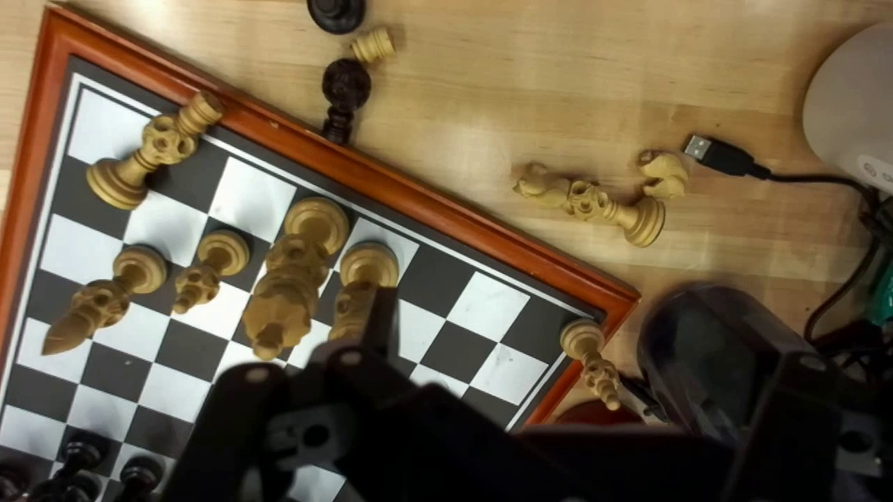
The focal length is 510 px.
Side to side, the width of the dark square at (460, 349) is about 4 centimetres.
